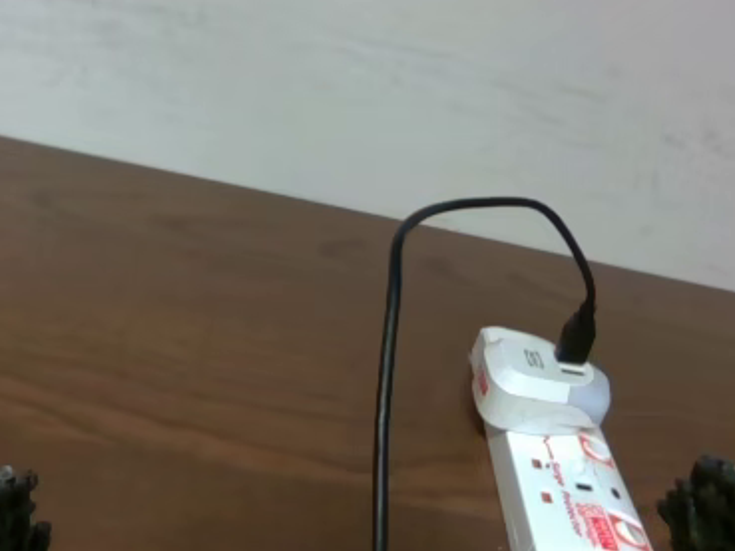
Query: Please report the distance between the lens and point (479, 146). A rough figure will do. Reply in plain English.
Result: Looks like 61 centimeters.
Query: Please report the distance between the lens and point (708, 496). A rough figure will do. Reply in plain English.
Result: Looks like 8 centimeters.
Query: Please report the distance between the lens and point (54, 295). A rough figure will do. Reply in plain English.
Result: Looks like 41 centimeters.
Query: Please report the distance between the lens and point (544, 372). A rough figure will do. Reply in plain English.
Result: Looks like 34 centimeters.
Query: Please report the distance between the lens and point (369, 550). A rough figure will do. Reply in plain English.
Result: Looks like 29 centimeters.
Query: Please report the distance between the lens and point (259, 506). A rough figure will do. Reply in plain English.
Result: Looks like 30 centimeters.
